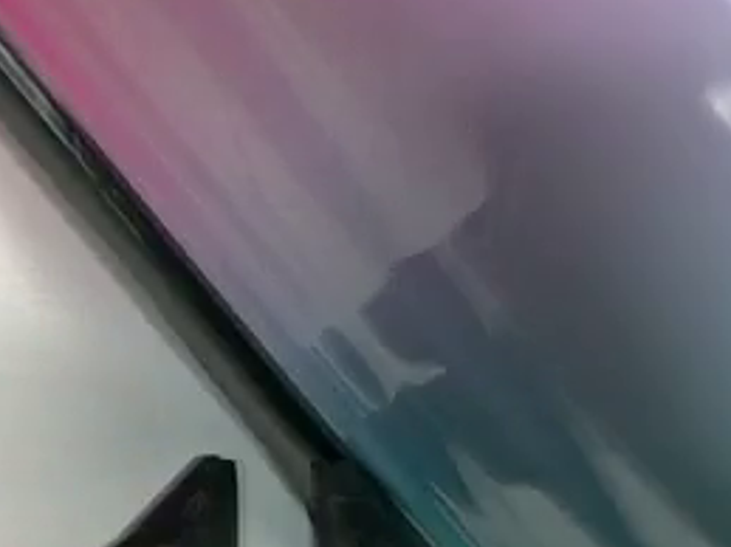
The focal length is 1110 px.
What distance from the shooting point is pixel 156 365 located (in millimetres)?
277

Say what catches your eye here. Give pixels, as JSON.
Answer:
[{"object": "shell", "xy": [678, 94]}]

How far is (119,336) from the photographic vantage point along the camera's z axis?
274mm

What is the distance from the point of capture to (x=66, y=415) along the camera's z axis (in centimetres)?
27.0

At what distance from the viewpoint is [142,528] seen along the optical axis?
111 millimetres

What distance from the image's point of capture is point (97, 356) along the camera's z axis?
0.272 meters
